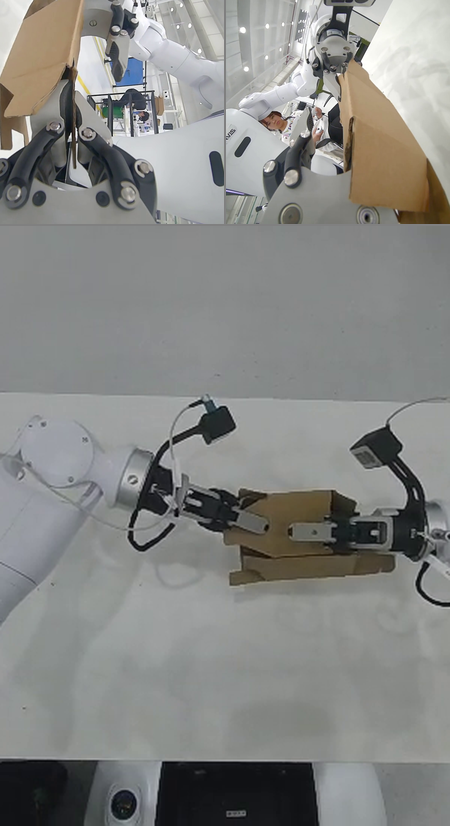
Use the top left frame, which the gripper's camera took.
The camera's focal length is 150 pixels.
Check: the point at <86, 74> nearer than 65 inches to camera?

Nope

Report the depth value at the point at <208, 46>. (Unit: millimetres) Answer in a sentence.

Seen from the camera, the point at <208, 46> lies at a depth of 4795 millimetres.

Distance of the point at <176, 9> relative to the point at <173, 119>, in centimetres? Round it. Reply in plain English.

Straight-line distance, the point at <173, 119> to the point at <176, 9>: 369 centimetres.

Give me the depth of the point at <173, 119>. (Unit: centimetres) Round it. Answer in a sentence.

In this image, the depth of the point at <173, 119> is roughly 537 centimetres.

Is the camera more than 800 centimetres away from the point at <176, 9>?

Nope

